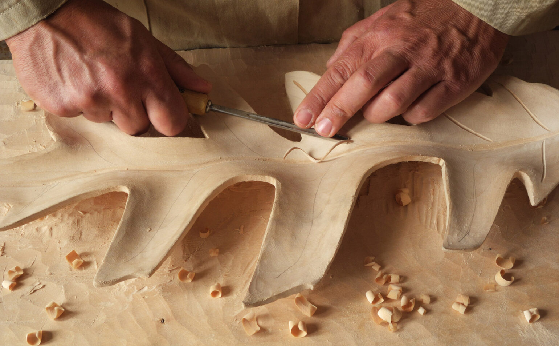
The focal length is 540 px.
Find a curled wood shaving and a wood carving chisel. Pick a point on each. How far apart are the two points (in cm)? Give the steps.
Curled wood shaving: at (317, 159), depth ≈ 52.5 cm
Wood carving chisel: at (207, 106), depth ≈ 52.8 cm
Offset in the image plane ≈ 11.9 cm
Depth offset = 52.8 - 52.5 = 0.3 cm
Distance = sqrt(offset in the image plane^2 + depth offset^2) = sqrt(11.9^2 + 0.3^2) = 11.9 cm
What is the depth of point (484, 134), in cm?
54.0
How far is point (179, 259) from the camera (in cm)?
50.9
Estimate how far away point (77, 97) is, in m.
0.50
